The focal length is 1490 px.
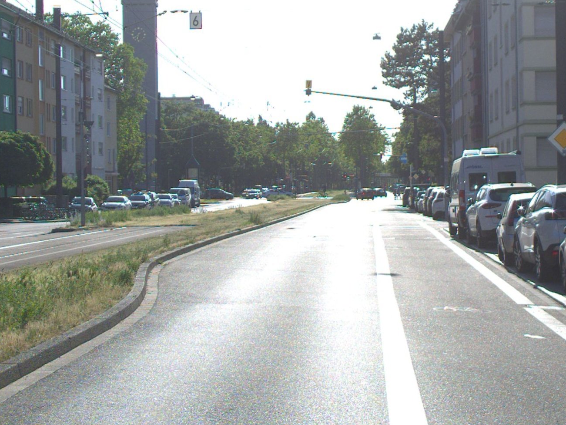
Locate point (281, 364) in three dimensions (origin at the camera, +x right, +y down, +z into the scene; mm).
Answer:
(-13, 1331, 13155)

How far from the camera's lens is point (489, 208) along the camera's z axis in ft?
129

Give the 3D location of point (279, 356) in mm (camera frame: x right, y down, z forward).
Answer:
(-36, 1318, 13725)

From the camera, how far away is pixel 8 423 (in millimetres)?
9705

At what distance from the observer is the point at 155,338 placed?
1498cm

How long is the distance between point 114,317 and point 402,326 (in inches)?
134

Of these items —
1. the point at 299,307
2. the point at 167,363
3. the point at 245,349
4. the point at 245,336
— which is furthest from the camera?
the point at 299,307

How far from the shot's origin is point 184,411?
33.8ft

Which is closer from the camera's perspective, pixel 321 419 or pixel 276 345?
pixel 321 419

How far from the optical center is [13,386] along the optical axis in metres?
11.0

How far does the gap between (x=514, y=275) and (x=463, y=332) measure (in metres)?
11.4

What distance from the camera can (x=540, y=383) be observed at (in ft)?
40.6

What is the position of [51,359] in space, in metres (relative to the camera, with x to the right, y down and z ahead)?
(-1.92, 1.20, 12.33)

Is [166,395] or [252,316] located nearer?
[166,395]

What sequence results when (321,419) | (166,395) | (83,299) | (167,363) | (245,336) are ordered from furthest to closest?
(83,299), (245,336), (167,363), (166,395), (321,419)

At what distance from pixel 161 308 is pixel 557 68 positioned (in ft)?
182

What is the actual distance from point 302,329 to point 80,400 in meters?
6.05

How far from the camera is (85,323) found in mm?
14938

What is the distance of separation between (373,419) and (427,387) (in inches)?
68.1

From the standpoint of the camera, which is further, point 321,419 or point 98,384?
point 98,384

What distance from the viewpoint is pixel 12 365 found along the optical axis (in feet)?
38.4

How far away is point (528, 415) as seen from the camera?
10599 millimetres

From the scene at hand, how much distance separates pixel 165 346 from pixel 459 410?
4349mm
